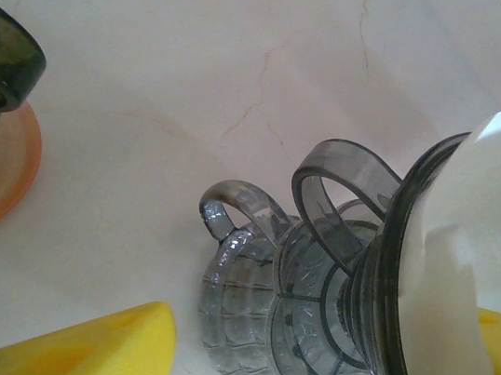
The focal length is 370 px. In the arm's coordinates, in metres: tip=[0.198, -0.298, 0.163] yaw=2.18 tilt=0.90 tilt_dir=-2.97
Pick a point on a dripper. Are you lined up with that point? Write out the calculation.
Dripper: at (286, 325)
Spot straight below the gripper: (183, 317)
Offset right in the image ≈ 0.022 m
Offset up in the image ≈ -0.002 m
Image right, in the arm's axes = (cos(yaw), sin(yaw)) = (cos(2.18), sin(2.18)) = (-0.572, 0.820)
Image up, in the arm's axes = (-sin(yaw), cos(yaw)) = (-0.820, -0.572)
Move = offset right × image right + offset up × image up = 0.022 × (-0.572, 0.820) + (-0.002) × (-0.820, -0.572) = (-0.011, 0.019) m
Goal = tip + move = (0.198, -0.298) + (-0.011, 0.019) = (0.187, -0.279) m
Length of the move = √((-0.011)² + 0.019²) = 0.022 m
Lined up (within 0.02 m)? 0.022 ≥ 0.02, so no
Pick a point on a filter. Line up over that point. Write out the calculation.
Filter: at (490, 231)
Spot straight below the gripper: (183, 317)
Offset right in the image ≈ 0.069 m
Offset up in the image ≈ 0.027 m
Image right, in the arm's axes = (cos(yaw), sin(yaw)) = (cos(2.18), sin(2.18)) = (-0.572, 0.820)
Image up, in the arm's axes = (-sin(yaw), cos(yaw)) = (-0.820, -0.572)
Move = offset right × image right + offset up × image up = 0.069 × (-0.572, 0.820) + 0.027 × (-0.820, -0.572) = (-0.062, 0.041) m
Goal = tip + move = (0.198, -0.298) + (-0.062, 0.041) = (0.136, -0.257) m
Length of the move = √((-0.062)² + 0.041²) = 0.074 m
Lined up already (within 0.02 m)? 0.074 ≥ 0.02, so no
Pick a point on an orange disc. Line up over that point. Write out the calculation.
Orange disc: at (10, 160)
Spot straight below the gripper: (183, 317)
Offset right in the image ≈ -0.099 m
Offset up in the image ≈ 0.079 m
Image right, in the arm's axes = (cos(yaw), sin(yaw)) = (cos(2.18), sin(2.18)) = (-0.572, 0.820)
Image up, in the arm's axes = (-sin(yaw), cos(yaw)) = (-0.820, -0.572)
Move = offset right × image right + offset up × image up = -0.099 × (-0.572, 0.820) + 0.079 × (-0.820, -0.572) = (-0.008, -0.126) m
Goal = tip + move = (0.198, -0.298) + (-0.008, -0.126) = (0.190, -0.424) m
Length of the move = √((-0.008)² + (-0.126)²) = 0.126 m
Lined up already (within 0.02 m)? 0.126 ≥ 0.02, so no
